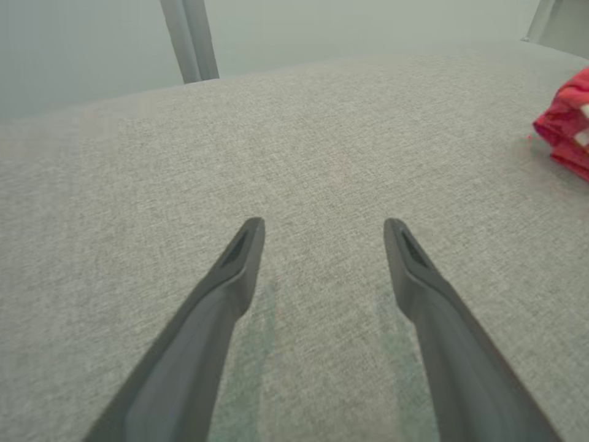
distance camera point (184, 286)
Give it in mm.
129
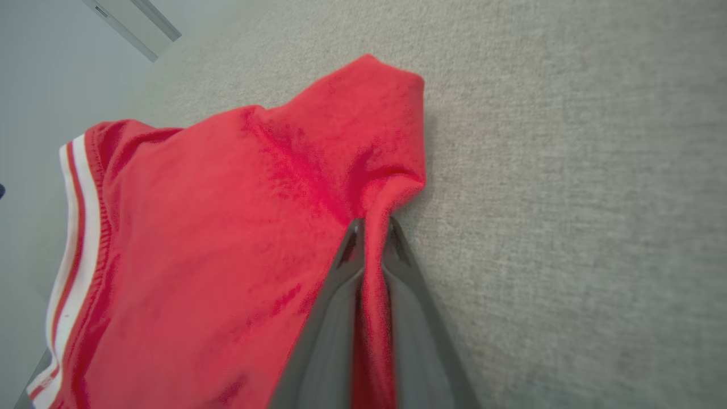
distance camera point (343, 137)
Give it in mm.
103
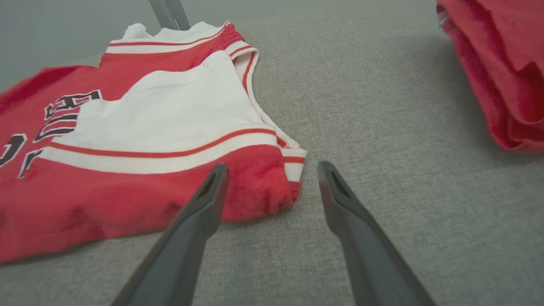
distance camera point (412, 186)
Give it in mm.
122
